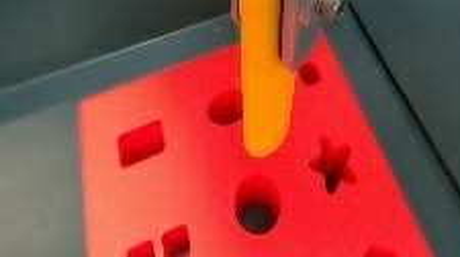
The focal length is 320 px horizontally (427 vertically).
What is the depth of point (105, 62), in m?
0.352
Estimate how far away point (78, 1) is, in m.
0.320
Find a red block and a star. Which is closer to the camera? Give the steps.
Red block: at (197, 243), depth ≈ 22.5 cm
Star: at (334, 162), depth ≈ 26.9 cm
Depths: 22.5 < 26.9
Closer: red block
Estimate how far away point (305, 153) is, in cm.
25.8
